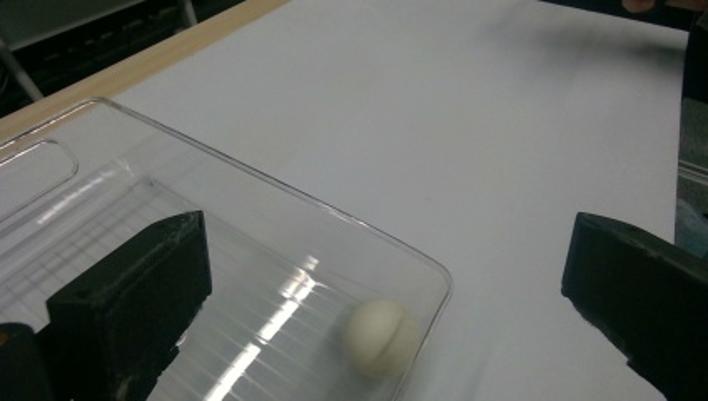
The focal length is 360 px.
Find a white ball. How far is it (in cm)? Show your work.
Position in the image: (381, 331)
Edges: (363, 372), (397, 305)
Apparent size = sqrt((397 - 363)**2 + (372 - 305)**2) = 75 px
True size ~ 3.6 cm
Distance from the camera = focal length * true size / apparent size = 360 * 3.6 / 75 = 17.3 cm
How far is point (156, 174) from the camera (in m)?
0.304
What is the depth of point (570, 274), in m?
0.084
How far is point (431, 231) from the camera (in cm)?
27.2
